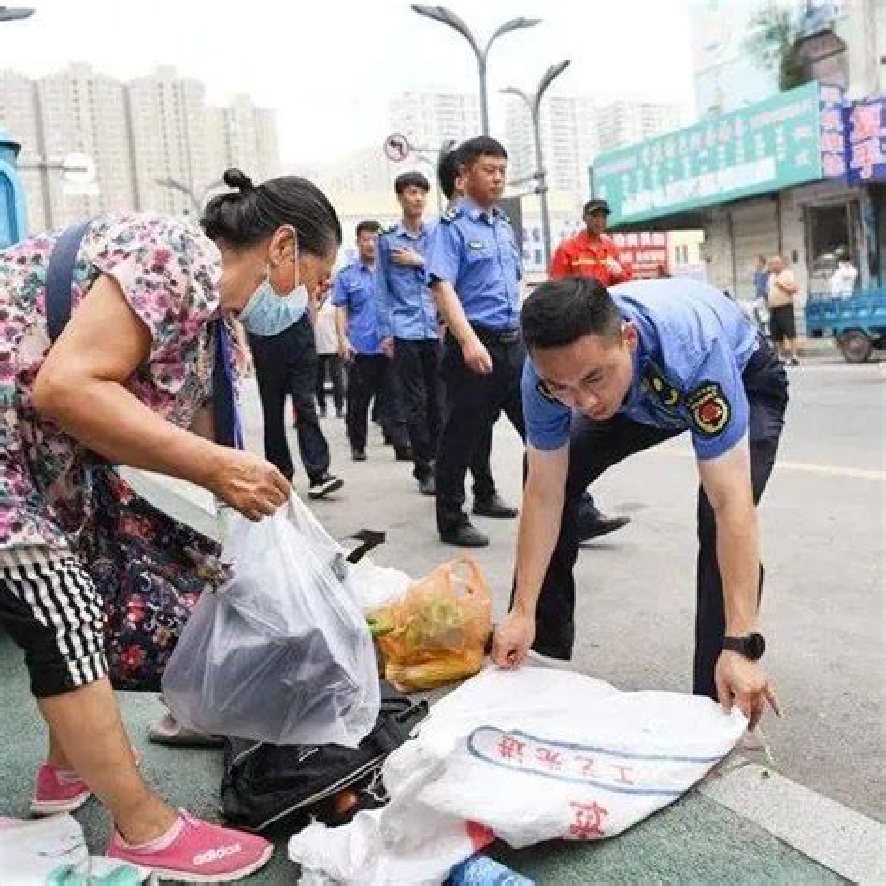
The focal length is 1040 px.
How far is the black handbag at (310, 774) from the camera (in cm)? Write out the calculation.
Opposite edges: (219, 789), (427, 712)
Actual size: about 41.4 cm
Apparent size = sqrt((427 - 219)^2 + (789 - 712)^2) = 222 px
Depth = focal length * actual size / apparent size = 1040 * 41.4 / 222 = 193.9 cm
